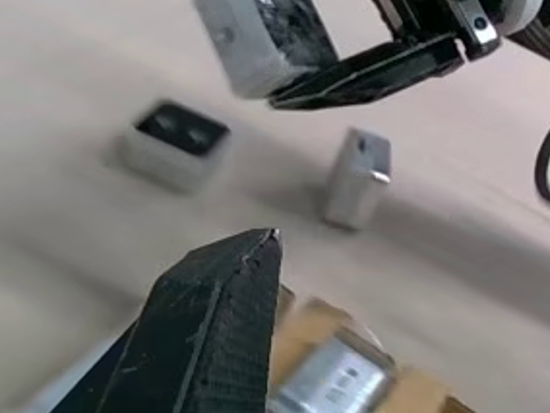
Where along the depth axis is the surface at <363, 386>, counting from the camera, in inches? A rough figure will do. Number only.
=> 9
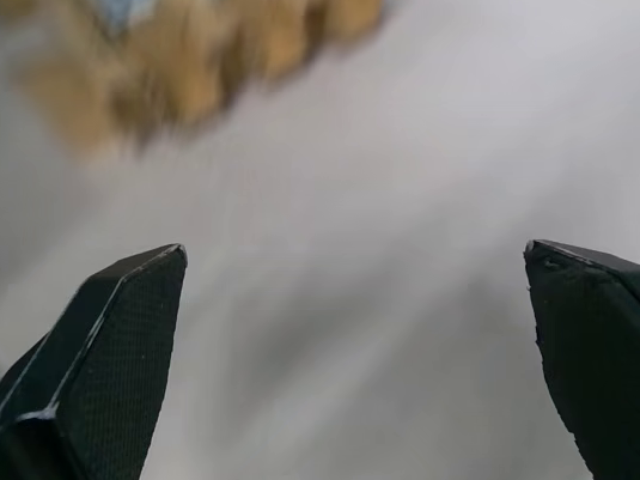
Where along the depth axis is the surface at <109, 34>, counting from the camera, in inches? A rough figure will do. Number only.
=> 8
